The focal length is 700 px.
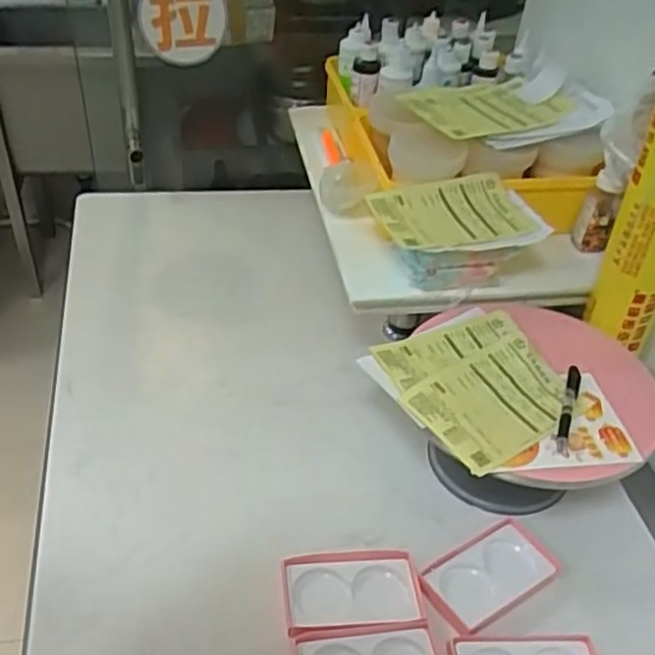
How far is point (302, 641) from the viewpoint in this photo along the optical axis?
2.186 ft

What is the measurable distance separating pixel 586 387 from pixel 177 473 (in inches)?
19.43

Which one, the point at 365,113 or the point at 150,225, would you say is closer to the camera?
the point at 365,113

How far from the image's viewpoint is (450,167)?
983mm

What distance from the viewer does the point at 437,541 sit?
0.787 meters

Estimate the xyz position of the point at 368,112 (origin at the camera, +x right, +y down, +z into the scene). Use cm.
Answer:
(5.6, -30.0, 107.2)

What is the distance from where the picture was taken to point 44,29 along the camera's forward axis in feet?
7.370

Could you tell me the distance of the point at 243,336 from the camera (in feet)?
3.452

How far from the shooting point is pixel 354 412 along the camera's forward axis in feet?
3.146

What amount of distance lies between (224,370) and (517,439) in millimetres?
436

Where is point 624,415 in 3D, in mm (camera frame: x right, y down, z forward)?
(335, 104, 815)

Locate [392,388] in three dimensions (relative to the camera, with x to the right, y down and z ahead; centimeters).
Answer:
(7.0, 7.0, 77.8)

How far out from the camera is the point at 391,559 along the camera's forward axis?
2.448 feet

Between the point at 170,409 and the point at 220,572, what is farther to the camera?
the point at 170,409

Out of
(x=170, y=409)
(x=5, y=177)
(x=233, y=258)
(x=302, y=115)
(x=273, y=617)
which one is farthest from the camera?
(x=5, y=177)

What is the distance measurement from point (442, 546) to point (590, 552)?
196 mm

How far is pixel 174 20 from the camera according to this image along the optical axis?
122.0 cm

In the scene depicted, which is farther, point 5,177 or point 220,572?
point 5,177

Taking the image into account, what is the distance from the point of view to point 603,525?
0.847m

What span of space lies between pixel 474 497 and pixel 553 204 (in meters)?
0.432

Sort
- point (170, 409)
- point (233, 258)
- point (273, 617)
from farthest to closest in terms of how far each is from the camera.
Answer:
point (233, 258) > point (170, 409) > point (273, 617)

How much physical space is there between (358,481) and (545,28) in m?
0.810

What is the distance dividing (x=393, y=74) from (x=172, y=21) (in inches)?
15.05
